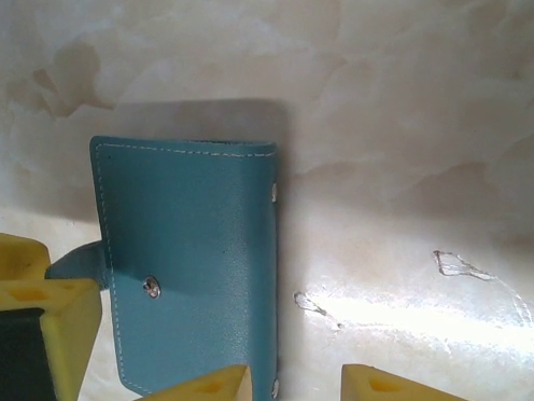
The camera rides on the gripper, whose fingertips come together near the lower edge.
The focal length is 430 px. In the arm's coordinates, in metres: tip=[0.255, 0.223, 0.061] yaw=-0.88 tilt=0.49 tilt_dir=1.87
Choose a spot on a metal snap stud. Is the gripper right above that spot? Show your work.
Metal snap stud: pixel (151, 287)
Where the gripper would land: (366, 293)
Error right in the image: about -0.076 m
Error up in the image: about -0.004 m
Image right, in the arm's axes = (cos(yaw), sin(yaw)) = (cos(-0.88), sin(-0.88)) = (0.637, -0.771)
Image up, in the arm's axes = (-sin(yaw), cos(yaw)) = (0.771, 0.637)
Move = error right * image right + error up * image up = -0.076 * (0.637, -0.771) + (-0.004) * (0.771, 0.637) = (-0.051, 0.056) m
Goal = tip + move = (0.255, 0.223) + (-0.051, 0.056) = (0.204, 0.279) m
Distance to move = sqrt((-0.051)^2 + 0.056^2) = 0.076 m
Lined up (within 0.02 m)? 0.076 >= 0.02, so no
